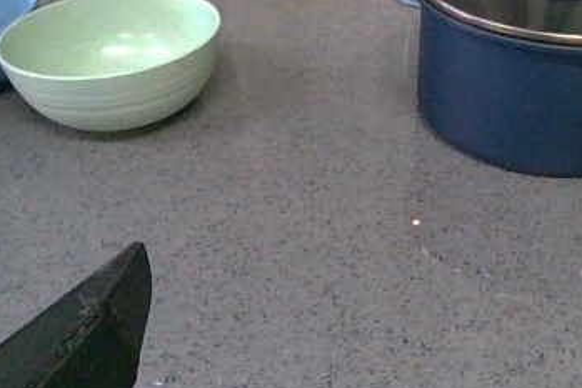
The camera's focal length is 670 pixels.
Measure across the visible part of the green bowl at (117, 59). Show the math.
Physical size: about 11.9 cm
Edge pixels: (4, 71), (216, 50)
Size in the image = sqrt((216 - 4)^2 + (71 - 50)^2) = 213 px
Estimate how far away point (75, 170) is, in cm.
38.2
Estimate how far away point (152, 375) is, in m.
0.264
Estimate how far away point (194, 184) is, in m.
0.372
